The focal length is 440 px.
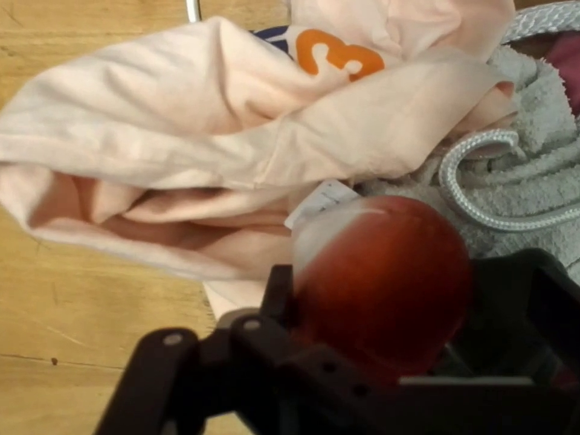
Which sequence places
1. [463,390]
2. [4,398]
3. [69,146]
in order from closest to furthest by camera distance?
1. [463,390]
2. [69,146]
3. [4,398]

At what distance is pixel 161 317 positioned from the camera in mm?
318

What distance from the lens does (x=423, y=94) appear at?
157mm

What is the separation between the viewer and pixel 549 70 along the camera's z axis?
0.635ft

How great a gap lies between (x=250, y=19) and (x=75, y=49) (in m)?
0.11

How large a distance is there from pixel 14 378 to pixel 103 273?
0.12 m

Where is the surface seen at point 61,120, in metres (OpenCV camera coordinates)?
(-0.065, -0.028, 0.134)

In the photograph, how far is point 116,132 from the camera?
136mm

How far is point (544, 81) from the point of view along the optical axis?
0.623 feet

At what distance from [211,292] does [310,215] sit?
134 mm

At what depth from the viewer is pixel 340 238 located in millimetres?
147

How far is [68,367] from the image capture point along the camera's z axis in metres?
0.34

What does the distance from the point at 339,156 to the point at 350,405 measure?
0.10 m

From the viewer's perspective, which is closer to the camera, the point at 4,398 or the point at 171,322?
the point at 171,322

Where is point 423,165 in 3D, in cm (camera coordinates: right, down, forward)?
(5.5, -2.1, 17.8)

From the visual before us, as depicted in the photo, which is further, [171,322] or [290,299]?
[171,322]

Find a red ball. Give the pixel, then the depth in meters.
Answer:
(386, 281), 0.139 meters

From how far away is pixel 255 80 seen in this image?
0.18m
